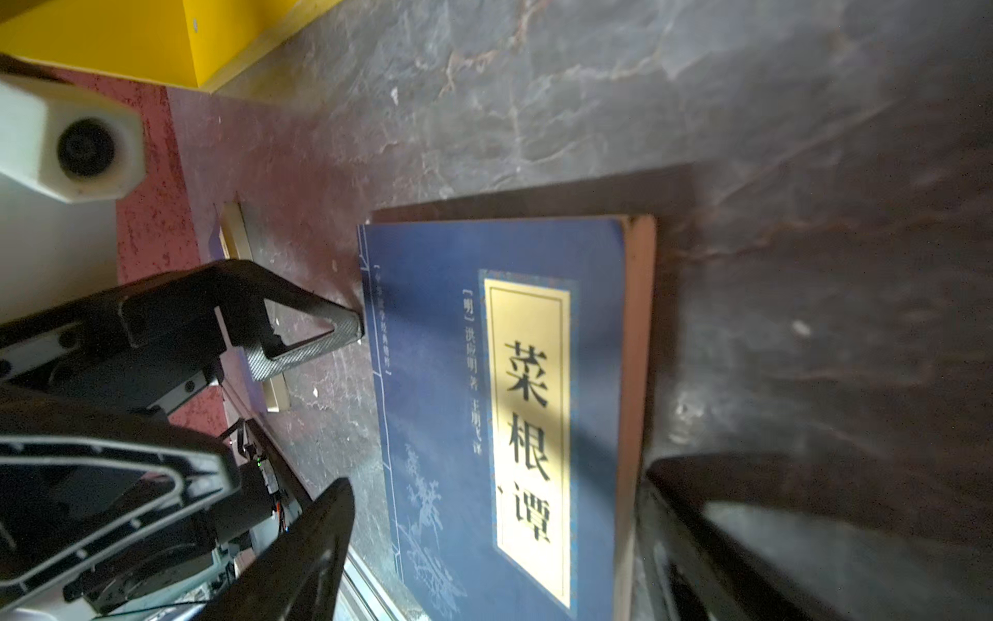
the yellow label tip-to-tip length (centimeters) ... 8.8
